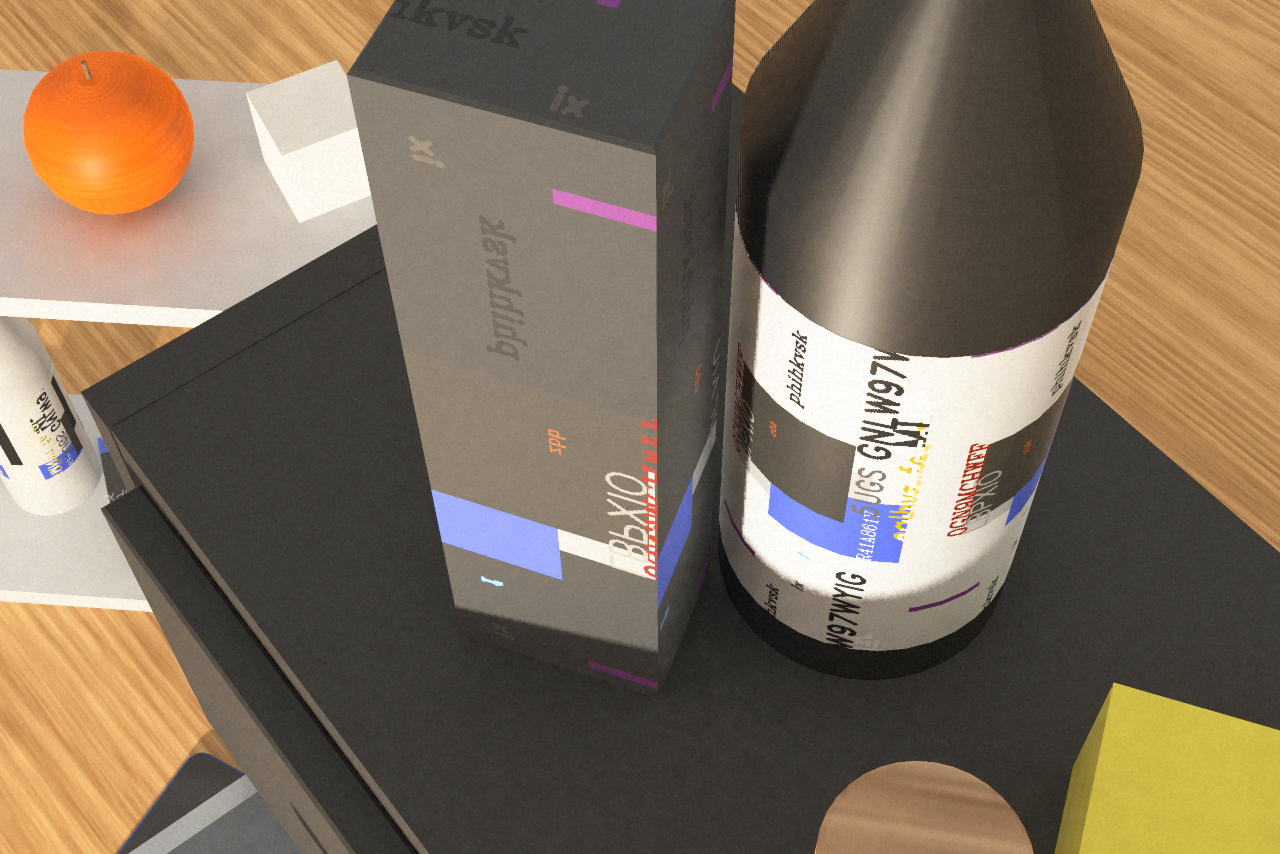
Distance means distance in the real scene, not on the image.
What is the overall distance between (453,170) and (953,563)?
147 millimetres

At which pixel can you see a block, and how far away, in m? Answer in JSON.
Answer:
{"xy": [311, 140], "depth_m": 0.829}

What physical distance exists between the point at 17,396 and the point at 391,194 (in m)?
0.818

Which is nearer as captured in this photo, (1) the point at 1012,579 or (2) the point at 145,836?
(1) the point at 1012,579

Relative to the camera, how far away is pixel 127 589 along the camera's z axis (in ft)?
3.589

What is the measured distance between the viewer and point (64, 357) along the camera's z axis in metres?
1.218

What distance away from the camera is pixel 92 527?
1120mm

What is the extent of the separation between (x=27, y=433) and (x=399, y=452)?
0.693m

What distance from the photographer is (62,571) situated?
110.2 cm

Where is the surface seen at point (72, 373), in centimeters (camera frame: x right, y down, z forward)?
(-39.8, -3.8, 121.0)

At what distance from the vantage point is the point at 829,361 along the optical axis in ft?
1.005

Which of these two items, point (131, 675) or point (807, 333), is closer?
point (807, 333)

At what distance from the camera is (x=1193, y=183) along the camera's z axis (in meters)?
1.301

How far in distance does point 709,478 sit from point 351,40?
1.100 m

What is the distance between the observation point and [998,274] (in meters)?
0.279

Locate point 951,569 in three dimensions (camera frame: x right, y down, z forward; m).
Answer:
(0.065, 0.030, 0.360)

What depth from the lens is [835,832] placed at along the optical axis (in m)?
0.301

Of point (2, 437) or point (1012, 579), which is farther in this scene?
point (2, 437)
